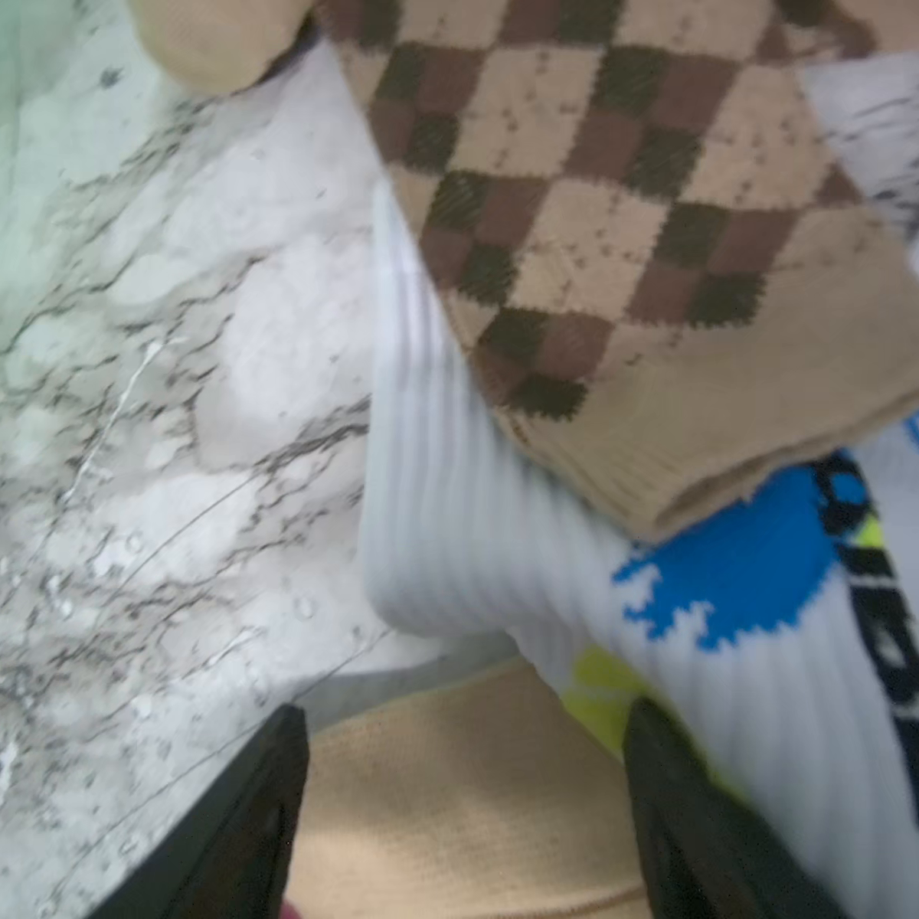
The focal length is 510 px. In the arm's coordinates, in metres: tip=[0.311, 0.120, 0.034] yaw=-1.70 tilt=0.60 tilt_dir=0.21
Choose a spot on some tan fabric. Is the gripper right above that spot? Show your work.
Tan fabric: pixel (437, 825)
Where the gripper would land: (489, 699)
Offset right in the image: about -0.012 m
Offset up in the image: about -0.027 m
Image right, in the arm's axes = (cos(yaw), sin(yaw)) = (cos(-1.70), sin(-1.70)) = (-0.129, -0.992)
Image up, in the arm's axes = (-sin(yaw), cos(yaw)) = (0.992, -0.129)
Move = offset right * image right + offset up * image up = -0.012 * (-0.129, -0.992) + (-0.027) * (0.992, -0.129) = (-0.025, 0.015) m
New position = tip + move = (0.311, 0.120) + (-0.025, 0.015) = (0.286, 0.135) m
Length of the move = sqrt((-0.025)^2 + 0.015^2) = 0.029 m
Lined up (within 0.02 m)? 0.029 >= 0.02, so no
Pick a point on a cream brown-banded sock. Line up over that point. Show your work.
Cream brown-banded sock: pixel (698, 323)
Where the gripper would land: (489, 699)
Offset right in the image: about 0.043 m
Offset up in the image: about 0.073 m
Image right, in the arm's axes = (cos(yaw), sin(yaw)) = (cos(-1.70), sin(-1.70)) = (-0.129, -0.992)
Image up, in the arm's axes = (-sin(yaw), cos(yaw)) = (0.992, -0.129)
Move = offset right * image right + offset up * image up = 0.043 * (-0.129, -0.992) + 0.073 * (0.992, -0.129) = (0.067, -0.052) m
New position = tip + move = (0.311, 0.120) + (0.067, -0.052) = (0.378, 0.068) m
Length of the move = sqrt(0.067^2 + (-0.052)^2) = 0.085 m
Lined up before the move (within 0.02 m)? 0.085 >= 0.02, so no
